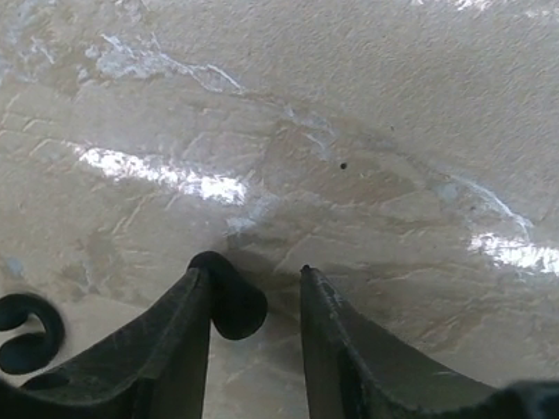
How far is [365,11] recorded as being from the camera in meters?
0.14

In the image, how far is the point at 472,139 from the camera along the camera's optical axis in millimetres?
136

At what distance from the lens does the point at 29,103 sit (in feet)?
0.54

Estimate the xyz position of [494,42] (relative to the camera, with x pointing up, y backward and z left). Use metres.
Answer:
(0.039, -0.130, -0.050)

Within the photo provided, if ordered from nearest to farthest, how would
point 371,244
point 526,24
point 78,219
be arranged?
point 526,24
point 371,244
point 78,219

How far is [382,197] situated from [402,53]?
3.7 centimetres

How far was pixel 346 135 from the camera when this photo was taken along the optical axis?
0.14 m

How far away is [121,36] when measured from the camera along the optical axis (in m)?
0.15

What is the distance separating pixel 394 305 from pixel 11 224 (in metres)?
0.12

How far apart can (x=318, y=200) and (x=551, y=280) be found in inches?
2.46

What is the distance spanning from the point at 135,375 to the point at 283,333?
0.09 meters

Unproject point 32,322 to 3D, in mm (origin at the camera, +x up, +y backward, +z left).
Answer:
(-39, -183, 85)

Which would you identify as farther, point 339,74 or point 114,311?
point 114,311

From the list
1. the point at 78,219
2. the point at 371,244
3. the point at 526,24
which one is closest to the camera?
the point at 526,24

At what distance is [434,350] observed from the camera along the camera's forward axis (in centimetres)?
15.1

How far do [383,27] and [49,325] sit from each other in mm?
138

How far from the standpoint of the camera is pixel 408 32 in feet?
0.44

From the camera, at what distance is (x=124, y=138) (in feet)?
0.52

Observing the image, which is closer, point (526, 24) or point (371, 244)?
point (526, 24)

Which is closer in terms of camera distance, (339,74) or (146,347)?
(146,347)

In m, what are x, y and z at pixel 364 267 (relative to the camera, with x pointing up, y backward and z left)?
(-0.016, -0.151, -0.023)

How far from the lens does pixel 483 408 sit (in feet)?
0.12
